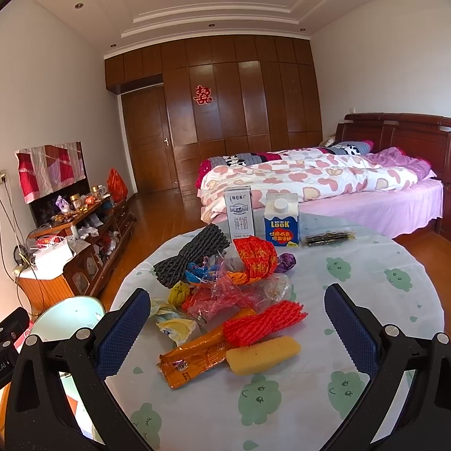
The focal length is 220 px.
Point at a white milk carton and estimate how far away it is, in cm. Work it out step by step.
Position in the image: (238, 212)
Edges: (227, 215), (252, 211)
Span in the image = √((252 − 227)² + (215 − 211)²) = 25 px
Physical span ≈ 5.4 cm
Distance from the camera = focal length × physical span / span in the image = 220 × 5.4 / 25 = 47.5 cm
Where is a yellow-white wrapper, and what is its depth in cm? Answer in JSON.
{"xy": [174, 324], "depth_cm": 24.0}
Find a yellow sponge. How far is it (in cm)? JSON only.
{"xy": [263, 354], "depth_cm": 20.3}
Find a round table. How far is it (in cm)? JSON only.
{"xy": [360, 278], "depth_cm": 31.7}
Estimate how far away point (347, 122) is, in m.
2.72
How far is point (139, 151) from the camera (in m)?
3.62
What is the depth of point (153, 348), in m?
0.24
